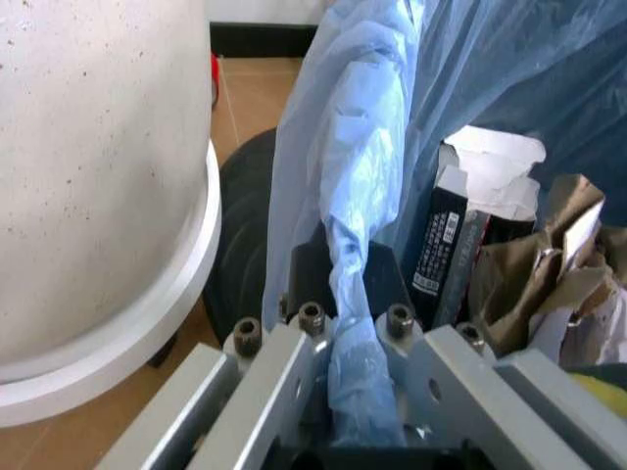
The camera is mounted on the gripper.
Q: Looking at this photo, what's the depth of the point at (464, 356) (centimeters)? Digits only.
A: 8
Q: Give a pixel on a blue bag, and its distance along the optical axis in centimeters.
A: (345, 322), 10 cm
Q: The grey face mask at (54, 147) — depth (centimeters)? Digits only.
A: not in this picture
